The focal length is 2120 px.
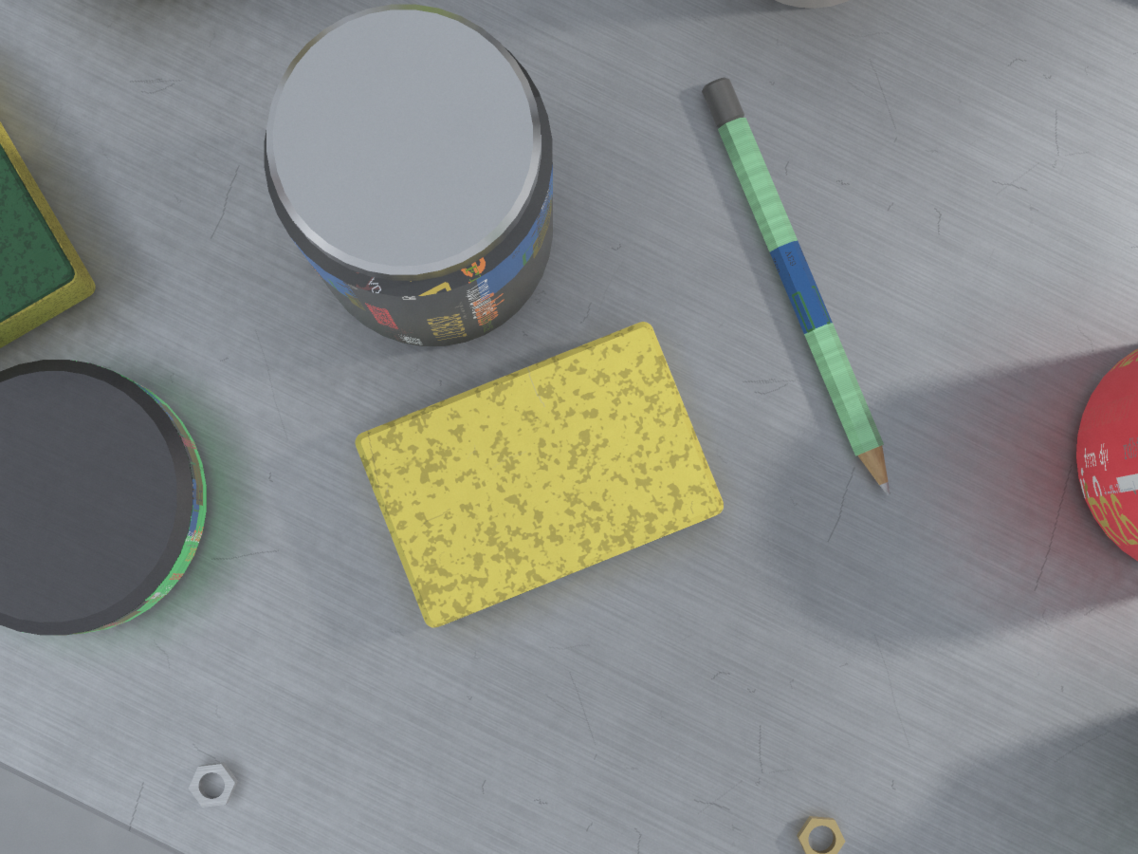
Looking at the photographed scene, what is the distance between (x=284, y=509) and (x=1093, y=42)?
306 millimetres

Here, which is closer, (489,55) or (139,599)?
(489,55)

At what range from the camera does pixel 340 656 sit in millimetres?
680

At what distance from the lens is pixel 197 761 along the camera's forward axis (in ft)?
2.223

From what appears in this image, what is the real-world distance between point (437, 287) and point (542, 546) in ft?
0.391

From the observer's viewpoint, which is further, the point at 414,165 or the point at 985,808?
the point at 985,808

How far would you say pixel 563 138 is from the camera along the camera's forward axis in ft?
2.275

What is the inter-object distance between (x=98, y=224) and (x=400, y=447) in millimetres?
129

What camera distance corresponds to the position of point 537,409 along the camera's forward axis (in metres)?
0.656

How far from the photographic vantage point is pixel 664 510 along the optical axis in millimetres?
654

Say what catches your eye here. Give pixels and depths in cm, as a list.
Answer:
- pencil (797,277): 68.1 cm
- sponge (539,474): 65.5 cm

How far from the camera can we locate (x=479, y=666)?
0.680 meters

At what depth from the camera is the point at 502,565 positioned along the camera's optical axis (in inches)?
25.69

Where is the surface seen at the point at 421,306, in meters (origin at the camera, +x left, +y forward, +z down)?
(0.041, 0.584, -0.033)

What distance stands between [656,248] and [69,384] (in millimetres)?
191

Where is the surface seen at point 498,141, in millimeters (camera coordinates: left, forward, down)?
(18, 547, -73)

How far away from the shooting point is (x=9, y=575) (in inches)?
25.45

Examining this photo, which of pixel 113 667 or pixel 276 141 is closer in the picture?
pixel 276 141
